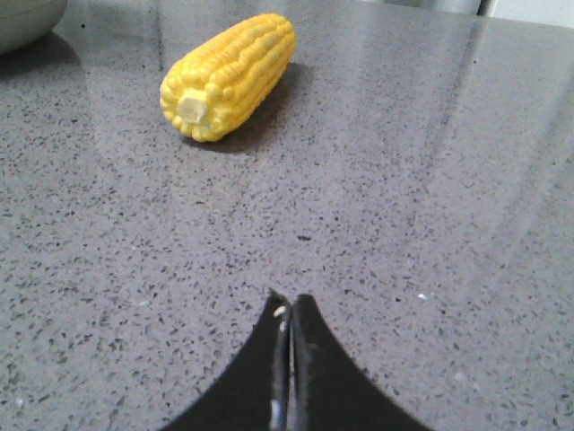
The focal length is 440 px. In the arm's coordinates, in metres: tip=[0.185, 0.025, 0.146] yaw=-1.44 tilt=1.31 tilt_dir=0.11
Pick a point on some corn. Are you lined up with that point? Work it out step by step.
Corn: pixel (213, 89)
Going straight down, the gripper lands at: (284, 405)
Error right in the picture ≈ -0.038 m
Error up in the picture ≈ 0.146 m
Picture right, in the arm's axes = (cos(yaw), sin(yaw)) = (cos(-1.44), sin(-1.44)) = (0.130, -0.991)
Picture up, in the arm's axes = (-sin(yaw), cos(yaw)) = (0.991, 0.130)
Move = error right * picture right + error up * picture up = -0.038 * (0.130, -0.991) + 0.146 * (0.991, 0.130) = (0.140, 0.057) m
Target = tip + move = (0.185, 0.025) + (0.140, 0.057) = (0.325, 0.082) m
Length of the move = sqrt(0.140^2 + 0.057^2) = 0.151 m
Lined up (within 0.02 m)? 0.151 >= 0.02, so no
